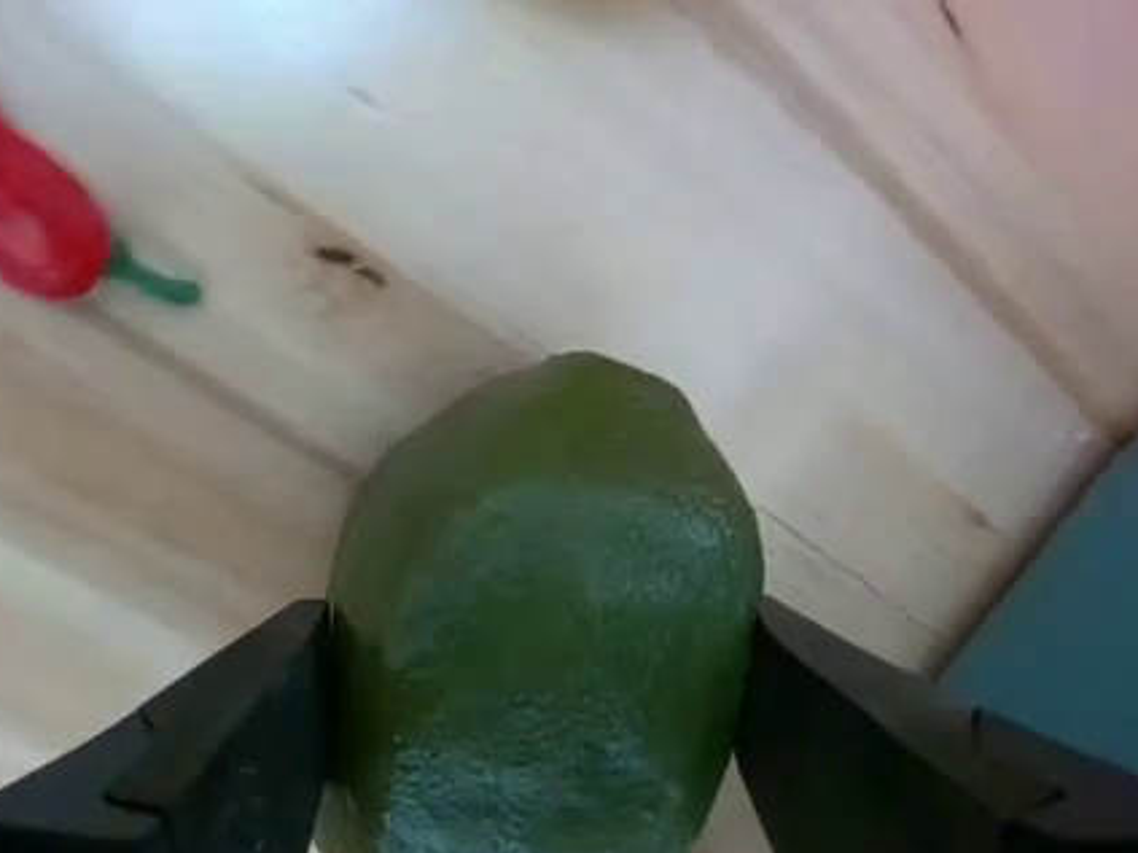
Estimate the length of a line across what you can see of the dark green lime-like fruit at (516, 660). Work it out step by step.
Physical span ≈ 4.6 cm
Edges: (337, 660), (749, 660)
Span in pixels = 749 − 337 = 412 px
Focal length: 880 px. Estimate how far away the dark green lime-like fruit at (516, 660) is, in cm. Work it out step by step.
Distance = focal length × physical span ÷ span in pixels = 880 × 4.6 ÷ 412 = 9.8 cm
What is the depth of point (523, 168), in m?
0.121
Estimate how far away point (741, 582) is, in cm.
9.9
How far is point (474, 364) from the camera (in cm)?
12.9
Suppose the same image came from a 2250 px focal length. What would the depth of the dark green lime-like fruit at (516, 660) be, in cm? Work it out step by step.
Distance = focal length × physical span ÷ span in pixels = 2250 × 4.6 ÷ 412 = 25.1 cm
